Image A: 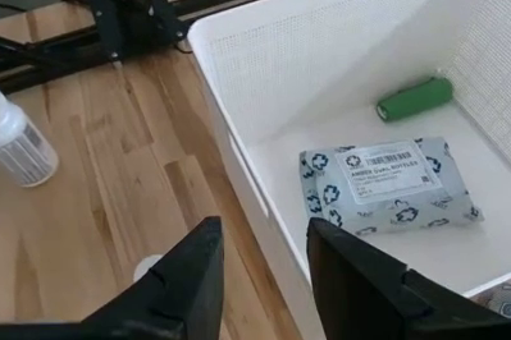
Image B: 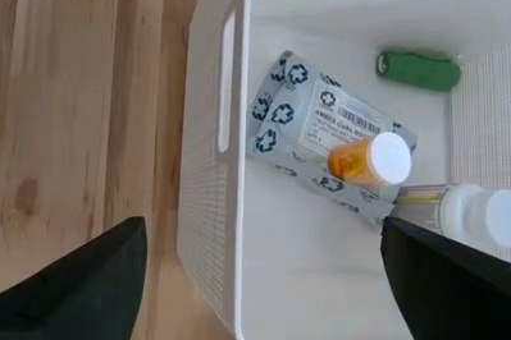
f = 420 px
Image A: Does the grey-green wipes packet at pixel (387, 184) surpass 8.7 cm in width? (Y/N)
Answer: Y
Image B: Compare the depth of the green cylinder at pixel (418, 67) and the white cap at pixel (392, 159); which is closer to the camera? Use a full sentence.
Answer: Of the green cylinder at pixel (418, 67) and the white cap at pixel (392, 159), the one in front from the camera's view is the white cap.
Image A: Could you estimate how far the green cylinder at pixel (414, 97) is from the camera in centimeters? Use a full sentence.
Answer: From the lens, the green cylinder at pixel (414, 97) is about 56.1 cm away.
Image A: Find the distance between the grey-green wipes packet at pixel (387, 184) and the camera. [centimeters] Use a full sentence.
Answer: The camera is separated from the grey-green wipes packet at pixel (387, 184) by 46.9 cm.
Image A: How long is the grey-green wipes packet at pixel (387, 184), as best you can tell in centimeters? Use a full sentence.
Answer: The object referred to as the grey-green wipes packet at pixel (387, 184) is roughly 17.7 cm long.
